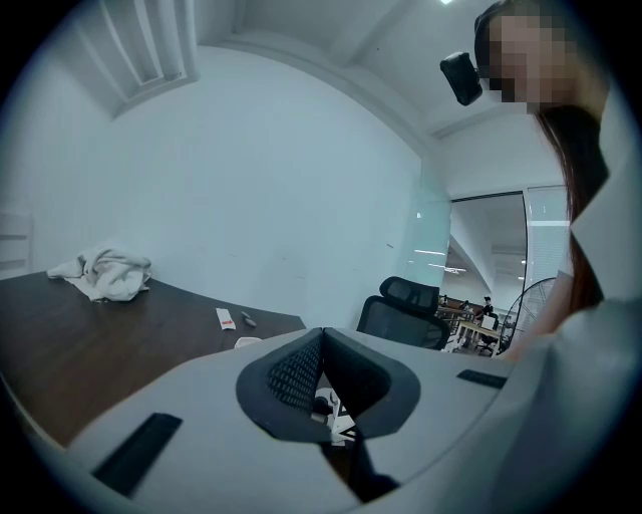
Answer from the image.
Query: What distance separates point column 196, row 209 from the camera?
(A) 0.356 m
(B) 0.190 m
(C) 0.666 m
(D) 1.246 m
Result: (C) 0.666 m
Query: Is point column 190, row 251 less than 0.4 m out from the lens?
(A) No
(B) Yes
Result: (A) No
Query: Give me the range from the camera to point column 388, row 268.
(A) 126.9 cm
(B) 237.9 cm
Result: (A) 126.9 cm
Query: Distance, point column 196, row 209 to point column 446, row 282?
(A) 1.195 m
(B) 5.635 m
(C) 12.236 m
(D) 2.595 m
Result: (B) 5.635 m
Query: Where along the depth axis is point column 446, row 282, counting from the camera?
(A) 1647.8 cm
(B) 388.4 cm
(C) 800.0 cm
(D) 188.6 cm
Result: (B) 388.4 cm
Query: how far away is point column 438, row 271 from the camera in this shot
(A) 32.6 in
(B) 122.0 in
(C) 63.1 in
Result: (C) 63.1 in
